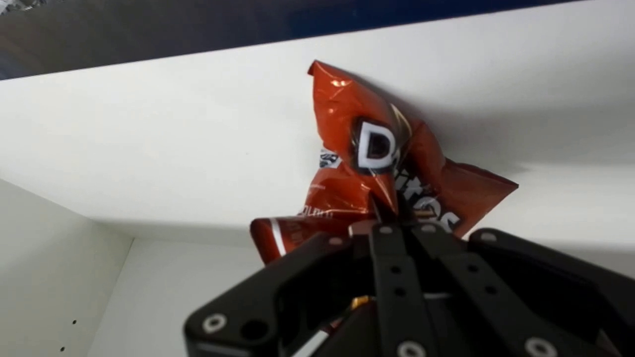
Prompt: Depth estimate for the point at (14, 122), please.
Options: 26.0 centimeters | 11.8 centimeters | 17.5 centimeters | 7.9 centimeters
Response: 26.0 centimeters

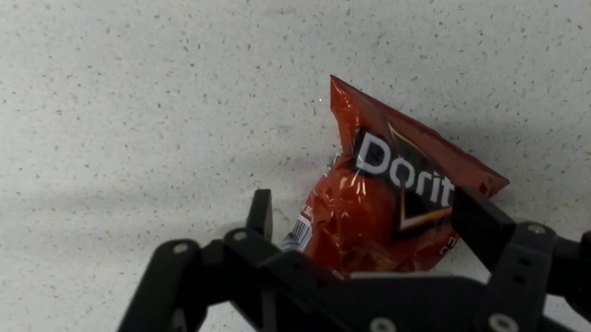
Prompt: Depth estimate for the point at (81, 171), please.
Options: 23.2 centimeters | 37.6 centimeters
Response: 23.2 centimeters

